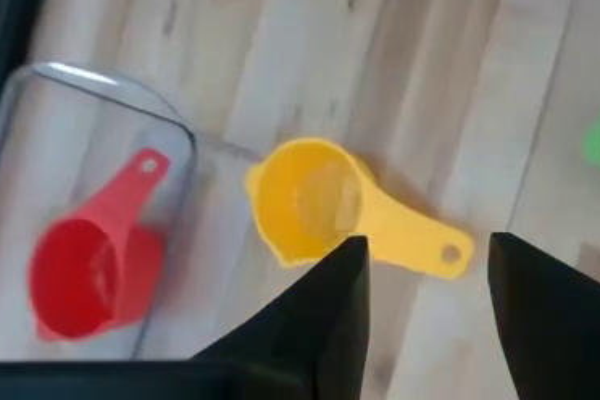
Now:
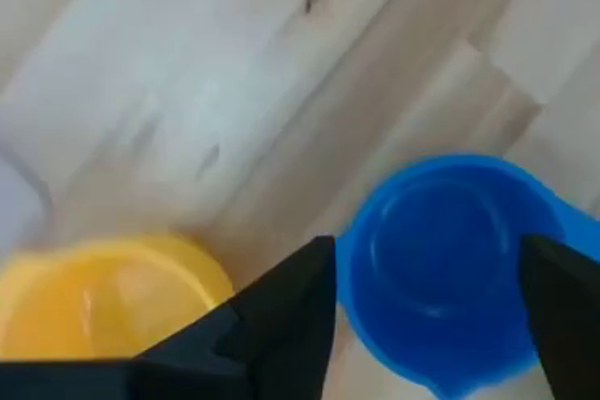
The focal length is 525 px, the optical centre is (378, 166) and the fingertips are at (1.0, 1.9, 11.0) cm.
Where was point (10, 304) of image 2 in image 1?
[255, 188]
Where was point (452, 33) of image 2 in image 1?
out of view
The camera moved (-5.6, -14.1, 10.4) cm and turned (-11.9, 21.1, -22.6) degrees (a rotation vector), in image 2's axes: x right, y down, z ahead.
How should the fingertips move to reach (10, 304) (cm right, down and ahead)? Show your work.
Match in image 1: (255, 188)
Lens distortion: small
With the camera's turn undone = (255, 188) rotated by (11.9, -21.1, 22.6) degrees = (44, -29)
Parallax in y = -29 - 304 = -333 px
Pixels from centre = -29 - 166 = -195 px
Depth = (focal length * move down - pixels from centre * move ahead) / parallax = (525 * (-14.1) - (-195) * 10.4) / (-333) = (-7402.5 - (-2028)) / (-333) = -5374.5 / (-333) = 16.1 cm
Right of the camera: about -11.5 cm
Down from the camera: about 4.3 cm
From the fingertips = (right, down, depth) - fingertips = (-11.5, 4.3, 16.1) - (1.0, 1.9, 11.0) = (-12.5, 2.4, 5.1) cm
Is that point where the fingertips would close? no
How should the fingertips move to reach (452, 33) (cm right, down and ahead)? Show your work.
Match in image 1: out of view, so can't triangulate
Depth by eye: about 21.7 cm
Right of the camera = (x - centre x) * depth / focal length = (452 - 378) * 21.7 / 525 = 3.1 cm
Down from the camera = (y - centre y) * depth / focal length = (33 - 166) * 21.7 / 525 = -5.5 cm
From the fingertips = (right, down, depth) - fingertips = (3.1, -5.5, 21.7) - (1.0, 1.9, 11.0) = (2.1, -7.4, 10.7) cm
Is that point where the fingertips would close? no
